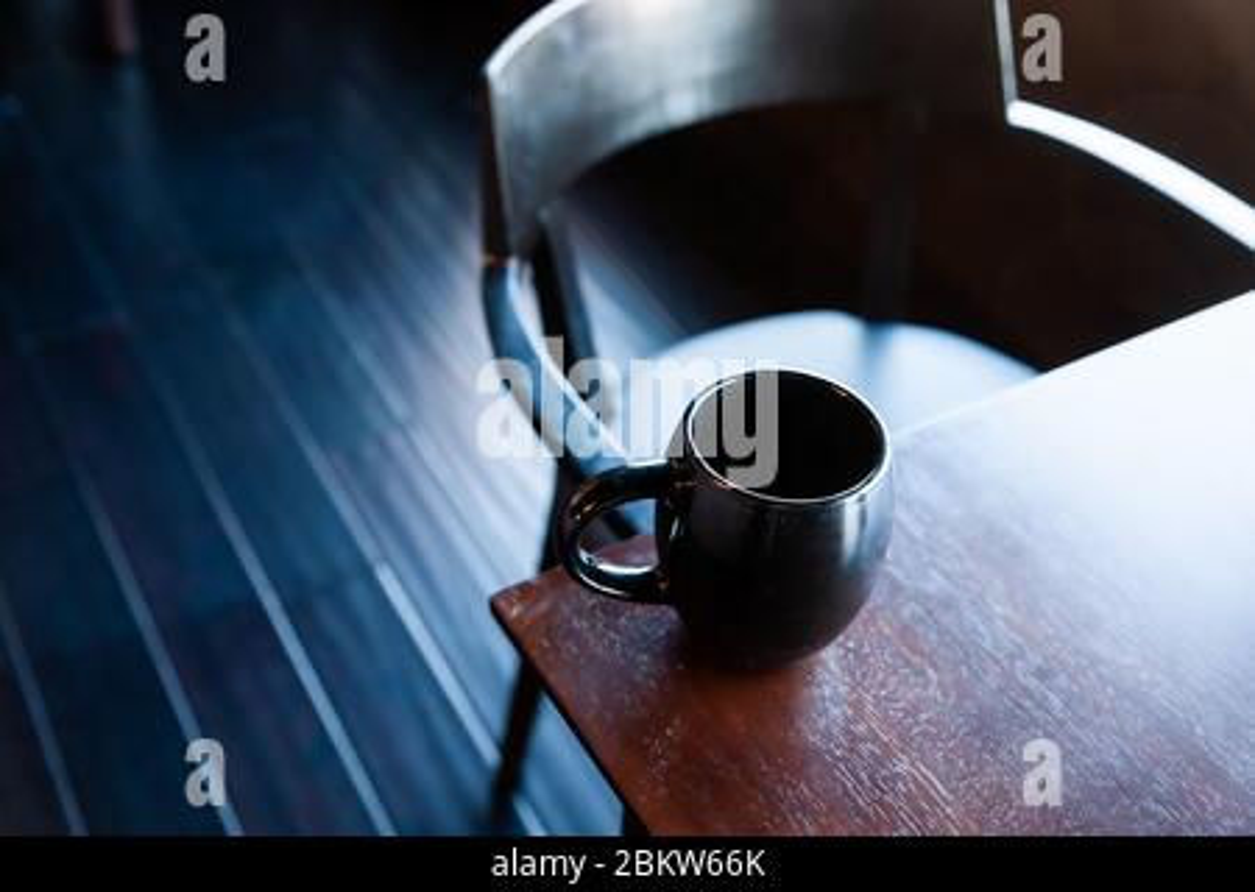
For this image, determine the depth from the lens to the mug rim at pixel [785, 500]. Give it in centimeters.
About 83.1 cm
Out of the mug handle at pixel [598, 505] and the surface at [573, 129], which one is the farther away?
The surface at [573, 129]
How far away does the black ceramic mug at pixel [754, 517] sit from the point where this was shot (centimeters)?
About 83.7 cm
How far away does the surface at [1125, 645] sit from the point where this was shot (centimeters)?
About 91.4 cm
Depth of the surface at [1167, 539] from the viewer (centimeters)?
About 96.3 cm
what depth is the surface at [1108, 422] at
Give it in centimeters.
About 101.5 cm
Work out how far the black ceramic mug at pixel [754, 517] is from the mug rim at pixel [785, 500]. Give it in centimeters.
About 1.4 cm
